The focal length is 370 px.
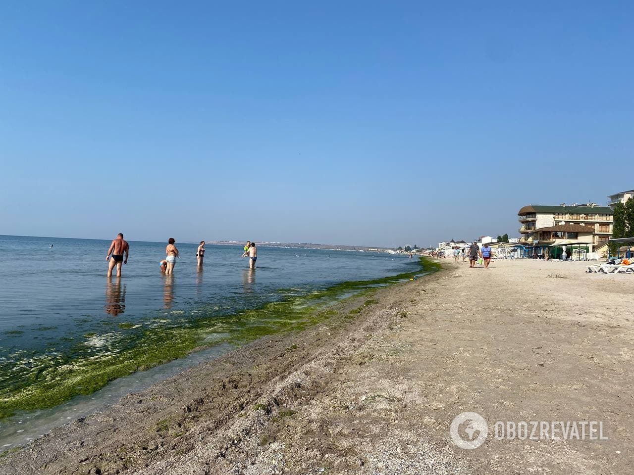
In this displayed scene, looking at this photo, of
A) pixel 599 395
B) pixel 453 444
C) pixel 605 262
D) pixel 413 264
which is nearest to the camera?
pixel 453 444

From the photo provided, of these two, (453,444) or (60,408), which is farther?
(60,408)

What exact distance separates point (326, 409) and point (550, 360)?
10.8 ft

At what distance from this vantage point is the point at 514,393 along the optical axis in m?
3.96

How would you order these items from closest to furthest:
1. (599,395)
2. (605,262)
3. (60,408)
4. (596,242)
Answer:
(599,395) → (60,408) → (605,262) → (596,242)

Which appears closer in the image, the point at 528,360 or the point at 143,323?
the point at 528,360

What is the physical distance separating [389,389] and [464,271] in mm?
25266

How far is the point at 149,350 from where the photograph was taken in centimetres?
702

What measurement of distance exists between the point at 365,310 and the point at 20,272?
21072 millimetres

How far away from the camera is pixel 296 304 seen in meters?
13.4

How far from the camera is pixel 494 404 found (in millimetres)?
3699

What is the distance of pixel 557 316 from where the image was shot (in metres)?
8.21

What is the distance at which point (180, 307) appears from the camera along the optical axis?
38.3ft

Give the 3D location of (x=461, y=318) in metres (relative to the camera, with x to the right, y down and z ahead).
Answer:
(3.16, 1.77, 8.16)

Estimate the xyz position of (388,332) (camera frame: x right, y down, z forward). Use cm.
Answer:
(134, 178, 703)

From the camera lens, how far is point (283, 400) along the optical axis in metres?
4.03

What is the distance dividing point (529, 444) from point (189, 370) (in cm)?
479

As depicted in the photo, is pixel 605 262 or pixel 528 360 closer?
pixel 528 360

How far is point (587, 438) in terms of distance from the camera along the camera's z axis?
3076mm

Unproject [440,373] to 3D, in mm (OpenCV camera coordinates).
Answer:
(1514, 1672, 4578)

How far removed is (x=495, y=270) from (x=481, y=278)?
9.00 meters

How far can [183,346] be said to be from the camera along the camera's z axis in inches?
290

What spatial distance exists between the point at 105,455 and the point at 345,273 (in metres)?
30.3
